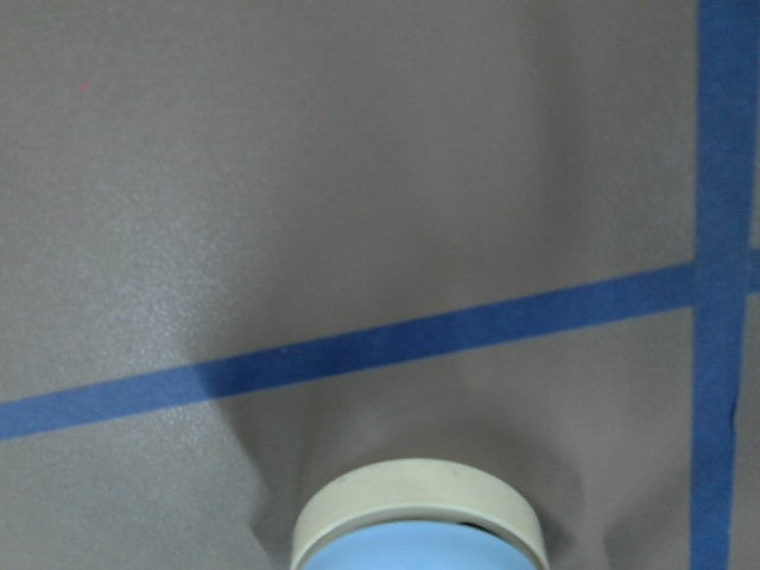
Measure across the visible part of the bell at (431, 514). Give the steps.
True size ~ 5.7 cm
Edge pixels: (301, 514), (536, 514)
Apparent size = 536 - 301 = 235 px
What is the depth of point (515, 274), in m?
0.11
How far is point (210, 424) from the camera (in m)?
0.13
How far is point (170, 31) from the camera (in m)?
0.09
